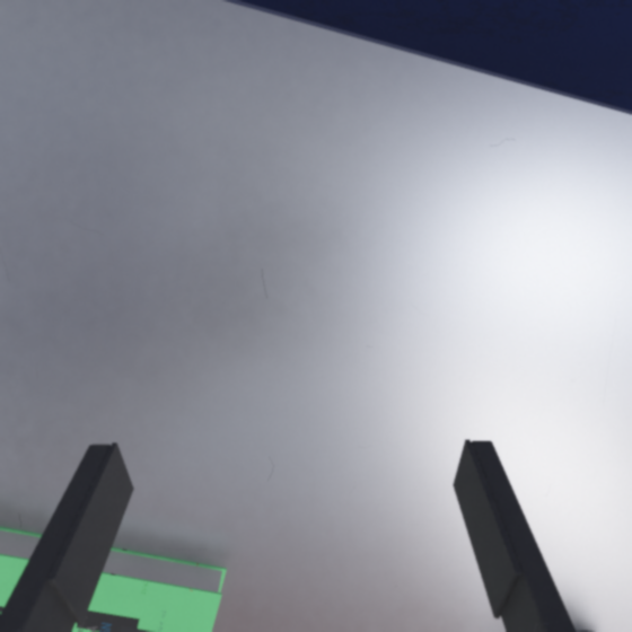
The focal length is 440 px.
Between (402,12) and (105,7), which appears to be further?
(402,12)

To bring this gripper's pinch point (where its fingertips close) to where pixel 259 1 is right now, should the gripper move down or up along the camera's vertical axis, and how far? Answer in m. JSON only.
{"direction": "up", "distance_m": 0.568}

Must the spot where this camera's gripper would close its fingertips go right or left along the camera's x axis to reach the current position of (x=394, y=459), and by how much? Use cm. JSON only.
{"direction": "right", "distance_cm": 4.8}

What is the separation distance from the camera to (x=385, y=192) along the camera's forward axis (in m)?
0.195

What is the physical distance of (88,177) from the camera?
0.189 meters

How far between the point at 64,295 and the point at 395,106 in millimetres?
170

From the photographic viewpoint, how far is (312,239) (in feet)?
0.657

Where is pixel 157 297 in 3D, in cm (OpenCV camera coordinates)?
(-7.4, -0.9, 20.5)

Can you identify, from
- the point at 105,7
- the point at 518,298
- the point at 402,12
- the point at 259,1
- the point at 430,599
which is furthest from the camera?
the point at 259,1

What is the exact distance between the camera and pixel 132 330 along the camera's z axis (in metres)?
0.210

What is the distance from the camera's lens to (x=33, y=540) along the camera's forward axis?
0.784 feet

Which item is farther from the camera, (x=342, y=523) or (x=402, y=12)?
(x=402, y=12)

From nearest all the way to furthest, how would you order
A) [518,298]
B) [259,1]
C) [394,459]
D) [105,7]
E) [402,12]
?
[105,7]
[518,298]
[394,459]
[402,12]
[259,1]

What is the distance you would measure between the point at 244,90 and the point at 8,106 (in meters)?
0.096

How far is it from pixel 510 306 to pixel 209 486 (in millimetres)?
182

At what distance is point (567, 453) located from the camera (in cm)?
23.9

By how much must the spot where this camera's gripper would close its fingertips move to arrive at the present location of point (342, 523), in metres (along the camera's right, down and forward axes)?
(0.021, 0.080, 0.138)

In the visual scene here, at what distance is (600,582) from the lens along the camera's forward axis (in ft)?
0.878

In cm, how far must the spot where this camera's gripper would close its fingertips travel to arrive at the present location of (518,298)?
15.3

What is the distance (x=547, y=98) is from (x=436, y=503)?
208 mm

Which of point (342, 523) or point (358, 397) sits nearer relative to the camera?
point (358, 397)

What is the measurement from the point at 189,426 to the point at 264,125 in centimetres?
14.9

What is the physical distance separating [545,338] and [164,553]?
0.777 feet

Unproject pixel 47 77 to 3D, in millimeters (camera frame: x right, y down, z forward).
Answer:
(-108, -96, 177)

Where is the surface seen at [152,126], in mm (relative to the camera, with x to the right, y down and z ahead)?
(-68, -79, 184)

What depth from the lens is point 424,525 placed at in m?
0.250

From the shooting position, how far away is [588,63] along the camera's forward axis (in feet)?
2.207
